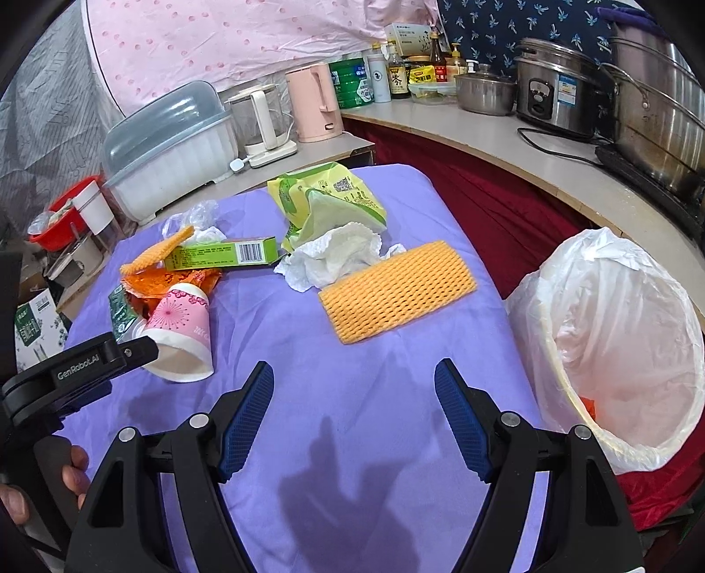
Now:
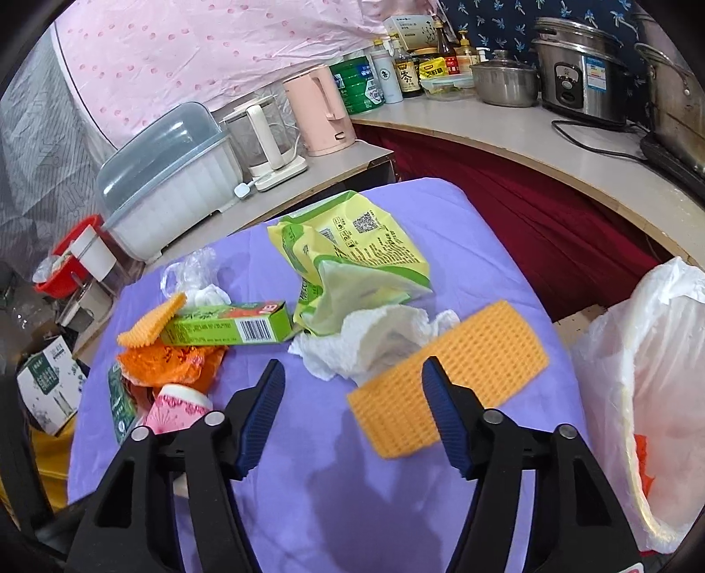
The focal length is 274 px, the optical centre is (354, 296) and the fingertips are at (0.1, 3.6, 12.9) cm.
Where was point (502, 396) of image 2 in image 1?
[437, 304]
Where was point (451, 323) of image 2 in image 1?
[400, 252]
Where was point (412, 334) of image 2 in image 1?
[370, 255]
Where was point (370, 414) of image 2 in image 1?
[335, 307]
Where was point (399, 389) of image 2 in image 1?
[359, 290]
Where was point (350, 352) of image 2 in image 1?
[324, 257]
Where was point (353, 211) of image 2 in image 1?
[334, 177]
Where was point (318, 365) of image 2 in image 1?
[297, 279]
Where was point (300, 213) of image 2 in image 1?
[294, 173]
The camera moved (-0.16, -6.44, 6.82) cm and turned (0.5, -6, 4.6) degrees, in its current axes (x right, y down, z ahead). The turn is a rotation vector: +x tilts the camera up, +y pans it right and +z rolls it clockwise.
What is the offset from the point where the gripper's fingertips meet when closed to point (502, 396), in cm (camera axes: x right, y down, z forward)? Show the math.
In image 1: (437, 304)
Lens distortion: too large to triangulate
Depth ≈ 15.2 cm
Right of the camera ≈ 9.7 cm
Down from the camera ≈ 6.5 cm
Offset = (right, down, depth) − fingertips = (9.7, 6.5, 15.2) − (0.1, 3.6, 12.9) = (9.6, 2.9, 2.3) cm
Would closing now pinch that exact spot? no
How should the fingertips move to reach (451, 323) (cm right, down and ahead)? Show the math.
In image 1: (400, 252)
Lens distortion: small
Corrected for the turn = (400, 252) rotated by (-0.5, 6, -4.6) degrees = (426, 249)
Parallax in y = 249 − 323 = -74 px
Pixels from centre = 249 − 296 = -47 px
Depth = (focal length × move down − pixels from centre × move ahead) ÷ parallax = (274 × (-6.44) − (-47) × 6.82) ÷ (-74) = (-1764.56 − (-320.54)) ÷ (-74) = -1444.02 ÷ (-74) = 19.5 cm
Right of the camera ≈ 7.2 cm
Down from the camera ≈ 2.0 cm
Offset = (right, down, depth) − fingertips = (7.2, 2.0, 19.5) − (0.1, 3.6, 12.9) = (7.1, -1.6, 6.6) cm
Would closing now pinch that exact spot? no
